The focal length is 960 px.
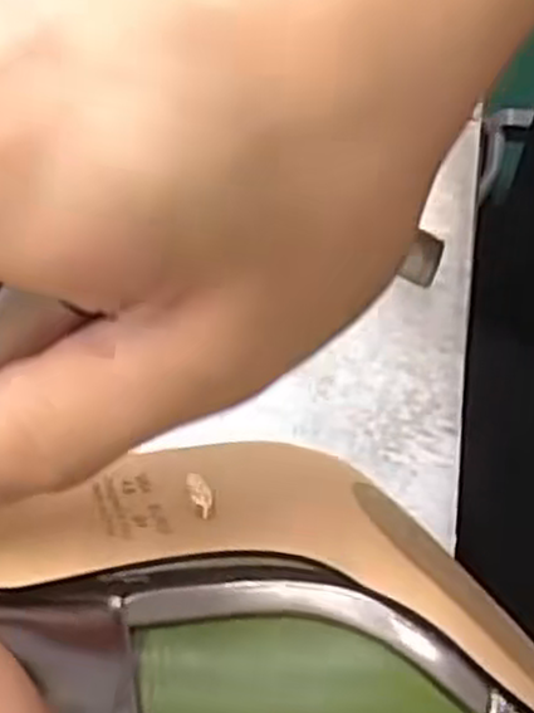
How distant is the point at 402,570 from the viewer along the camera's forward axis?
20.6 centimetres

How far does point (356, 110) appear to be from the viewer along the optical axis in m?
0.16

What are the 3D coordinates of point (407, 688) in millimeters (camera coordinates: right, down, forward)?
(29, 71, 201)

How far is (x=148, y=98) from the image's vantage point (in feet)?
0.48

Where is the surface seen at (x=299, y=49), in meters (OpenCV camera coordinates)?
(0.005, -0.048, 0.157)

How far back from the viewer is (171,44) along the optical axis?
0.15 meters

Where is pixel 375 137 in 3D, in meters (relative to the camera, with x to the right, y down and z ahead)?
(0.017, -0.035, 0.163)

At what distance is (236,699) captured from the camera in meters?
0.20

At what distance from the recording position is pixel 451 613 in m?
0.20

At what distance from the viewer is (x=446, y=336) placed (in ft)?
1.07

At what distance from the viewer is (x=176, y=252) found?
14.7cm

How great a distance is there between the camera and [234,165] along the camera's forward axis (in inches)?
5.79

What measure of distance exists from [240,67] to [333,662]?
0.408 ft

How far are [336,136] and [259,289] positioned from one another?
27 mm
